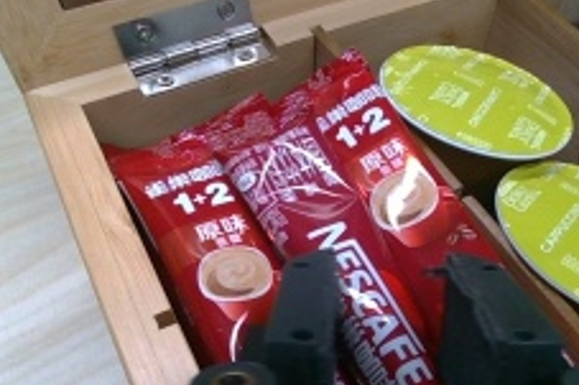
How much is the width of the hinge at 184,44? Answer in cm. A rough figure will do. Spell it out.
Answer:
Two centimetres
How far into the scene is the box, counting from the camera? Answer in cm. A rough figure will do. Spell it out.
Answer:
Sixteen centimetres
how long is the hinge at 184,44
Answer in cm. A rough figure will do. Spell it out.
Answer:
Four centimetres
